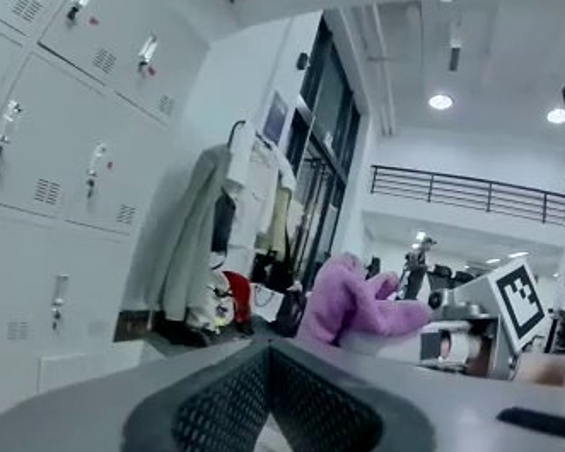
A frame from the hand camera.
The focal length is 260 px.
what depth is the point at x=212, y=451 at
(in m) 0.07 meters.
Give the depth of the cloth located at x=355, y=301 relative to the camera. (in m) 0.16 meters.
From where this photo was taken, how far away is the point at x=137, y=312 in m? 1.40 meters.
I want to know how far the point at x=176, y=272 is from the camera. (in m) 1.29 meters.
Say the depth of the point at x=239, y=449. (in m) 0.08 meters.
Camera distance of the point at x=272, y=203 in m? 1.69 meters.
